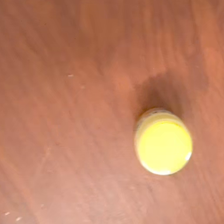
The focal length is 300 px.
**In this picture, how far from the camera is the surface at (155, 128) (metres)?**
0.17 metres from the camera.

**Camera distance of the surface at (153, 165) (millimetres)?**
Estimated at 171 millimetres.

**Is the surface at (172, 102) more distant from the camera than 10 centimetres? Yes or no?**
Yes.

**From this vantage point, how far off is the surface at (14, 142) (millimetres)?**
The camera is 211 millimetres from the surface at (14, 142).

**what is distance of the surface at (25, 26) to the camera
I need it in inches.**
Close to 8 inches.

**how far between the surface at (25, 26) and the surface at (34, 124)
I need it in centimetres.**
6 centimetres or so.

